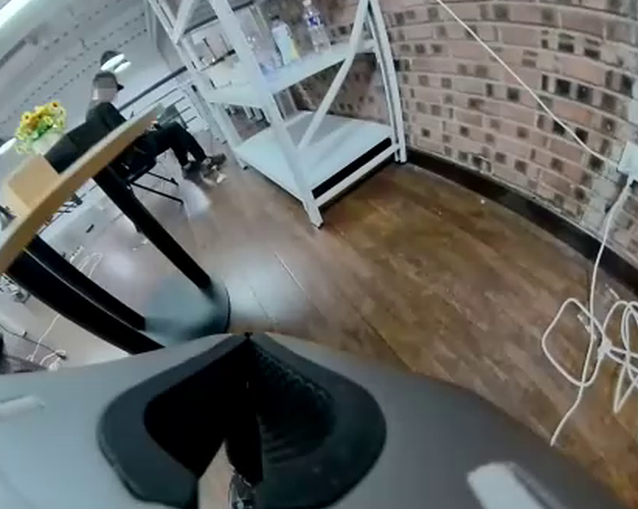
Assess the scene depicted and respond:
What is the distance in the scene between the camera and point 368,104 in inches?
39.16

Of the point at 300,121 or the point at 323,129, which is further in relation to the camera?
the point at 300,121

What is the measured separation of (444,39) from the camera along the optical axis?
1.784ft

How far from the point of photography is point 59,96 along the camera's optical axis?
5.667 feet

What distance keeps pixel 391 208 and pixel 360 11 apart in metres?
0.71

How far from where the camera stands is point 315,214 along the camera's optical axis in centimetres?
91.3

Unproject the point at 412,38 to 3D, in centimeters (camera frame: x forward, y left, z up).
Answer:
(61.1, -36.2, 69.9)

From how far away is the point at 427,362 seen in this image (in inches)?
23.14

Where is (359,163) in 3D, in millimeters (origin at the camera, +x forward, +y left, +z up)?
(1005, -187, 389)

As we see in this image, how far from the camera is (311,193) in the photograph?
848mm

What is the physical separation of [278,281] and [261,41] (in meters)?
0.81

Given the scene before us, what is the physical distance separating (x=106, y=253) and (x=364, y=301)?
4.916 ft

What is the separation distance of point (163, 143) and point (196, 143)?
321 millimetres

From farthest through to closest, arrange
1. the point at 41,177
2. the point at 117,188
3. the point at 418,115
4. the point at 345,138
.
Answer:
the point at 345,138 → the point at 418,115 → the point at 117,188 → the point at 41,177

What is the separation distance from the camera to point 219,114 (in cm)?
118.3

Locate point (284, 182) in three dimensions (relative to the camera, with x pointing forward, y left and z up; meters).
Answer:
(0.956, 0.136, 0.302)

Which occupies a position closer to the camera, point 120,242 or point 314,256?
point 314,256

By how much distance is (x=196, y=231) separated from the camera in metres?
1.11

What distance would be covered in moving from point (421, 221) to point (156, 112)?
86.3cm

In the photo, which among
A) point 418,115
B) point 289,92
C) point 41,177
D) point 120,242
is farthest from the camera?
point 289,92

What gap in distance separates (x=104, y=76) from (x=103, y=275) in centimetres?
133.7

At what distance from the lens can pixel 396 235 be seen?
84.1cm
